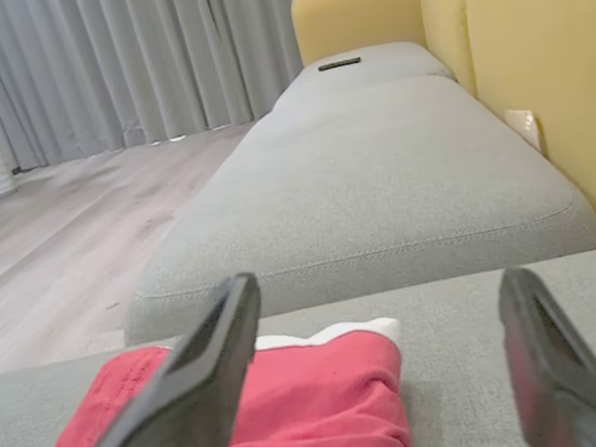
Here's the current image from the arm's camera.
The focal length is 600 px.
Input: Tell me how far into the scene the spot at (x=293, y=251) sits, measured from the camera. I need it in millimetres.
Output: 671 millimetres.
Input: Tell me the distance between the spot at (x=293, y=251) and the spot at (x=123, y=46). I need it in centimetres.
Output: 345.4 centimetres.
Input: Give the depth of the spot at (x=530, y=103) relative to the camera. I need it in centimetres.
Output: 94.6 centimetres.
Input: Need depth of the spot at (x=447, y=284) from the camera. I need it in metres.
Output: 0.451 metres.
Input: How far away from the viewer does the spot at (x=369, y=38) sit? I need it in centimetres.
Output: 277.7 centimetres.
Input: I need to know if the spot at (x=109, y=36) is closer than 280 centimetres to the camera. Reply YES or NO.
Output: NO.
